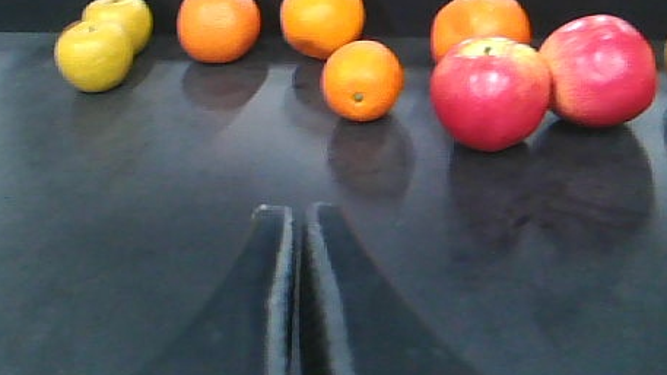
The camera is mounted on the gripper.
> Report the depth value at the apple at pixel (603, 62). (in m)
0.577 m
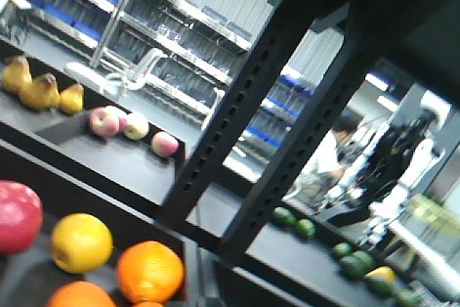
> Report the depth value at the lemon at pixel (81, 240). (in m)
0.651 m
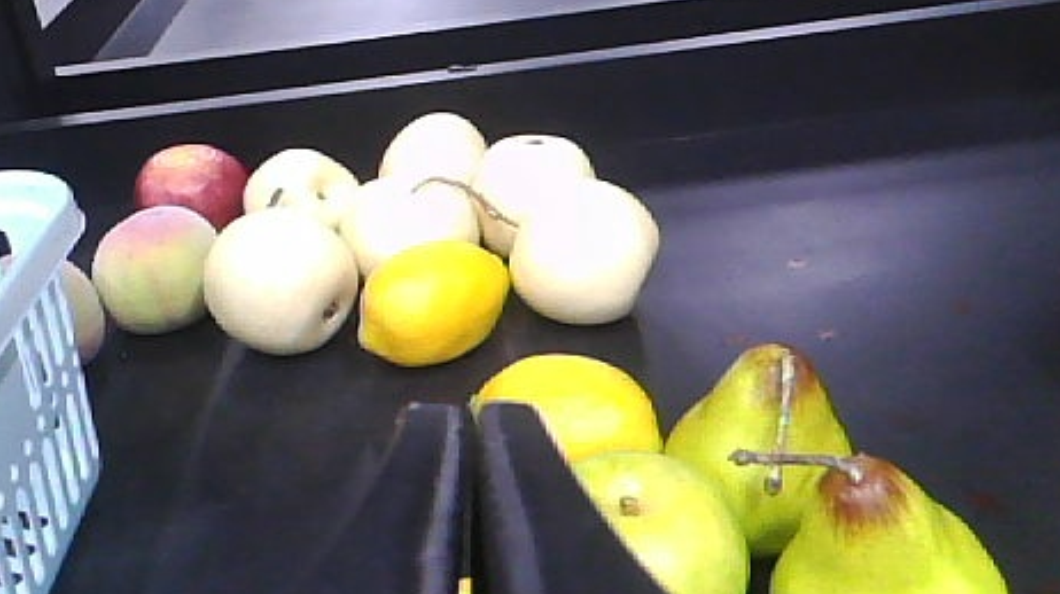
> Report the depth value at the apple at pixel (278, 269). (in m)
0.622 m
